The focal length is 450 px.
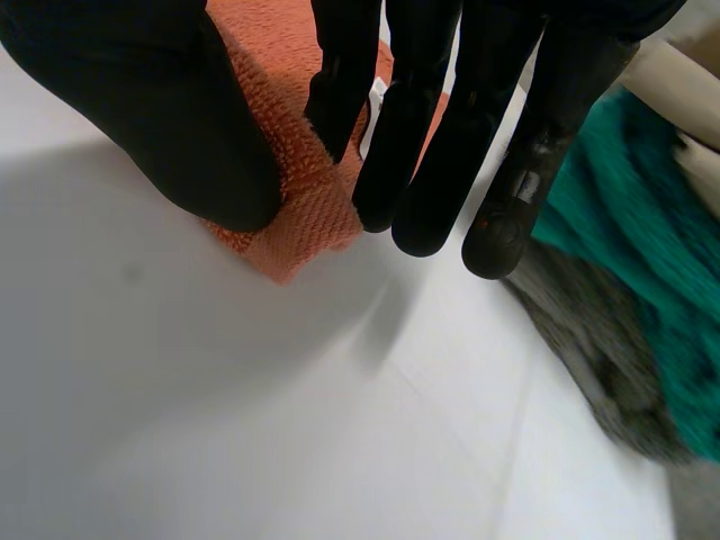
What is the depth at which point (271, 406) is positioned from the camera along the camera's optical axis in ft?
0.407

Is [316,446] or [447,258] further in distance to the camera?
[447,258]

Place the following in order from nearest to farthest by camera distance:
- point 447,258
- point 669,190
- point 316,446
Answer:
point 316,446 < point 669,190 < point 447,258

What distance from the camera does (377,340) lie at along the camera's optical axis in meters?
0.161

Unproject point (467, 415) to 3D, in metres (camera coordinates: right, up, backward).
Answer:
(0.044, -0.059, -0.174)

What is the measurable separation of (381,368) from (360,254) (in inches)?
1.70

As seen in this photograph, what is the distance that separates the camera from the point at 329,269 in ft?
0.518

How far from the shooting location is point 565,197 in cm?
18.7

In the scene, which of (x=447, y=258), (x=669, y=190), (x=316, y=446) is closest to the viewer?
(x=316, y=446)

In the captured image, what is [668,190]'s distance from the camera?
164 millimetres

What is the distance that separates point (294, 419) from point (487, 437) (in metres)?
0.090

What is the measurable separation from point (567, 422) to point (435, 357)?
9.4 cm

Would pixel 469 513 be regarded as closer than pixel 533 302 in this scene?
Yes

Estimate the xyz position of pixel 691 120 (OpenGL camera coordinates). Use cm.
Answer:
(11.1, 4.8, -14.6)

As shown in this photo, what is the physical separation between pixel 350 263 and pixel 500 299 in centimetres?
9.4

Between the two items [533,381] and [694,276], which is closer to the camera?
[694,276]

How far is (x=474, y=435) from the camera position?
17.2cm

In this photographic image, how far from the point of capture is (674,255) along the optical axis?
0.544ft

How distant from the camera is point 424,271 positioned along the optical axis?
0.194m

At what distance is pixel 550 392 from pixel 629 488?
0.071m

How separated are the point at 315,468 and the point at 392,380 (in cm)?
4.4

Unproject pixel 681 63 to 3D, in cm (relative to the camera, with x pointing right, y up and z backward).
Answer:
(11.2, 7.0, -15.1)

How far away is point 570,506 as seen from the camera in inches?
7.55
